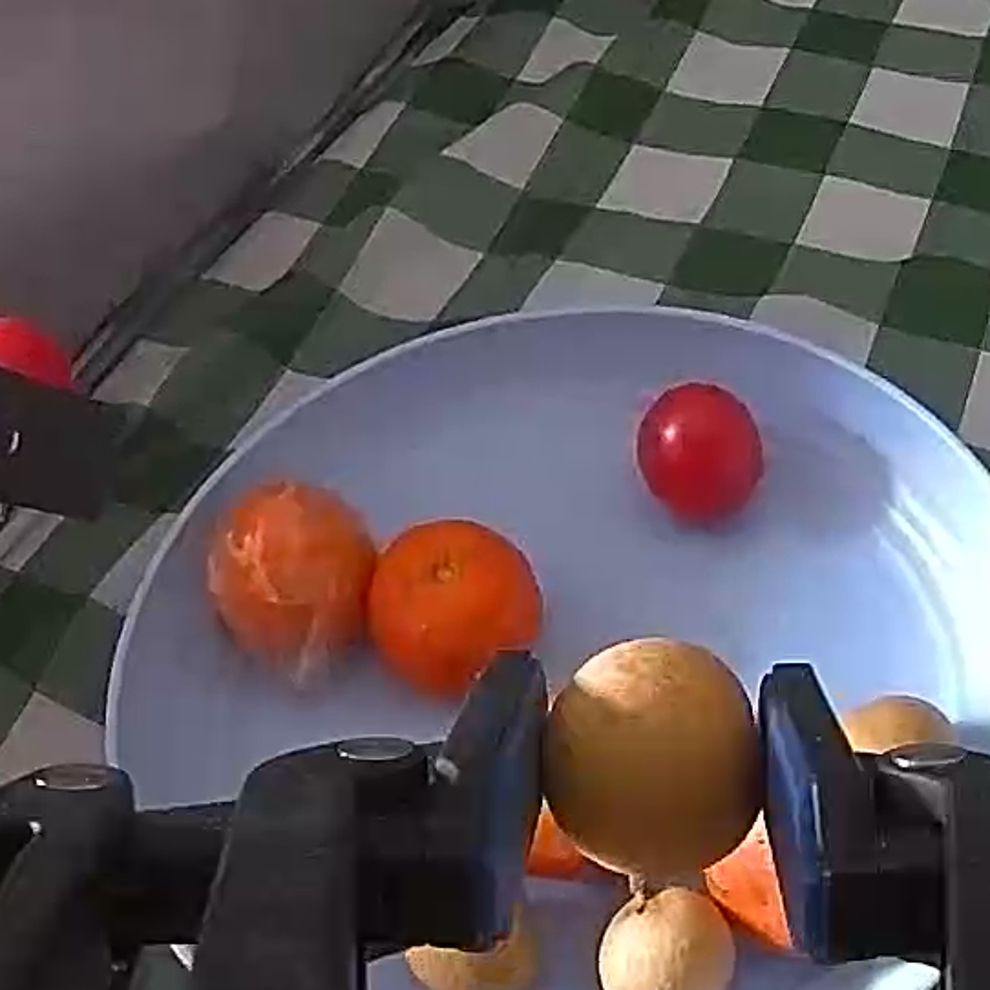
- Which side of the light blue plate at (965, 503) do I nudge, right or left, so it ends up closer to the middle of the image?
= right
- Cropping in from just one edge, from which edge, bottom or top, would the small red fruit at (698, 448) survive longer than the round tan fruit at (647, 747)?
= bottom
